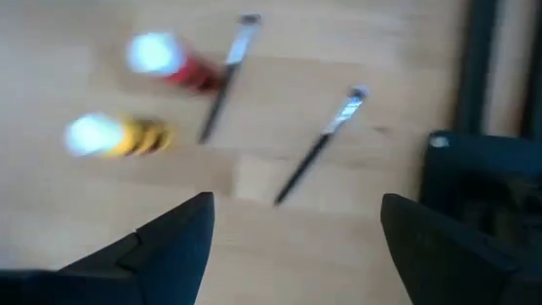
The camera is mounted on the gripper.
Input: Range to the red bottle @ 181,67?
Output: 235 millimeters.
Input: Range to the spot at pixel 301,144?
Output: 302 millimeters.
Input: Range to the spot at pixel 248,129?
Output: 310 millimeters.
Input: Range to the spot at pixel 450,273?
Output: 72 millimeters.
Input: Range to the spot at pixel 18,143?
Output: 352 millimeters.
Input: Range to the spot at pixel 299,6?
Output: 299 millimeters.
